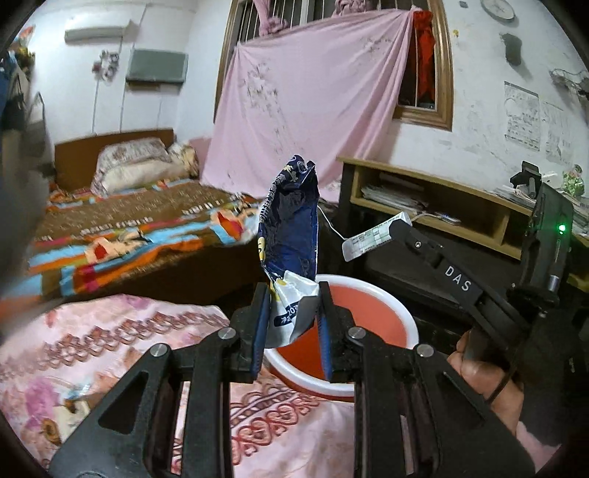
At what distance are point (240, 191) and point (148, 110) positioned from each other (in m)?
1.704

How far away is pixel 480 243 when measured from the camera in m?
0.498

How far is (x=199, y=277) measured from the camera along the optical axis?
2.336 ft

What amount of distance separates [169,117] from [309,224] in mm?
2783

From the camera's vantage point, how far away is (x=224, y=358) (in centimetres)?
6.7

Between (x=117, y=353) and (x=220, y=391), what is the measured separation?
0.794 feet

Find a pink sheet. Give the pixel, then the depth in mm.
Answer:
(313, 99), 1116 mm

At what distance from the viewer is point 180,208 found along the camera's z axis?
1.127m

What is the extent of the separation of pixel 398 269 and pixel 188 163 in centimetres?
198.0

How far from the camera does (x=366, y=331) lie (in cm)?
7.7

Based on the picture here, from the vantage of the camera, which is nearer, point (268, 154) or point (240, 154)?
point (268, 154)

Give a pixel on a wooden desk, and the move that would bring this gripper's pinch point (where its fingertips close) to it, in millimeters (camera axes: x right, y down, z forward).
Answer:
(441, 198), offset (561, -167, 567)

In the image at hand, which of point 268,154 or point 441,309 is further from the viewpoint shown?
point 268,154

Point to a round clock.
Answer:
(497,8)

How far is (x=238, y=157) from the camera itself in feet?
5.131

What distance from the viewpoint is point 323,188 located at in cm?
112.2

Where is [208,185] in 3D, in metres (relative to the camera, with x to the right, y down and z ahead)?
(-0.648, -0.386, 1.675)

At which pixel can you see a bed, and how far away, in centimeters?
(147, 220), 94.5 centimeters

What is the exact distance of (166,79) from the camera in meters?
1.819

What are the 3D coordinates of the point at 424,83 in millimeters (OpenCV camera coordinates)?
(638, -720, 759)

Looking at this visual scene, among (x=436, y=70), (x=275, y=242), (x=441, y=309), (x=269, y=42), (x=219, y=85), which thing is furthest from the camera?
(x=219, y=85)
